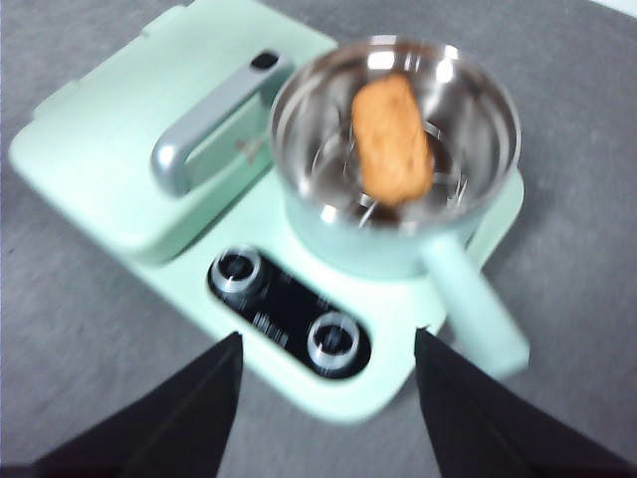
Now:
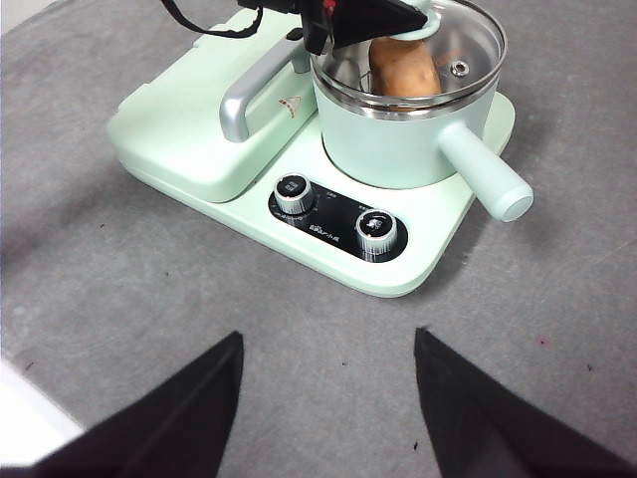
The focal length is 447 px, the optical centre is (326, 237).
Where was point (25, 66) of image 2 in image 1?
out of view
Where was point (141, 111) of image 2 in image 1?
[63, 124]
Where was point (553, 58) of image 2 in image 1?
[579, 104]
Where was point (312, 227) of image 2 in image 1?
[257, 316]
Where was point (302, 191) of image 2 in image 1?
[248, 275]
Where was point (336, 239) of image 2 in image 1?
[285, 338]
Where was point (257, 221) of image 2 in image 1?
[191, 297]
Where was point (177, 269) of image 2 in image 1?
[95, 326]
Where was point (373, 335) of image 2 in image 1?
[314, 453]
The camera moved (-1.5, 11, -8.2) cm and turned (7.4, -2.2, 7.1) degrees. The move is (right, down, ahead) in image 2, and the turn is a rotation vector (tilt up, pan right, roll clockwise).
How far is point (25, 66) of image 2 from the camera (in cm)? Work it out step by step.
In image 1: out of view, so can't triangulate
Depth by eye ≈ 68.6 cm
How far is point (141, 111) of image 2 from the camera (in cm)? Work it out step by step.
In image 1: (63, 124)
Lens distortion: small
Corrected for the turn = (63, 124) rotated by (-7.4, 2.2, -7.1) degrees = (82, 216)
Disparity in y = 216 - 111 = 105 px
Pixels from centre = 216 - 237 = -21 px
Depth = (focal length · move down - pixels from centre · move ahead) / disparity = (447 · 11 - (-21) · (-8.2)) / 105 = (4917 - 172.2) / 105 = 4744.8 / 105 = 45.2 cm
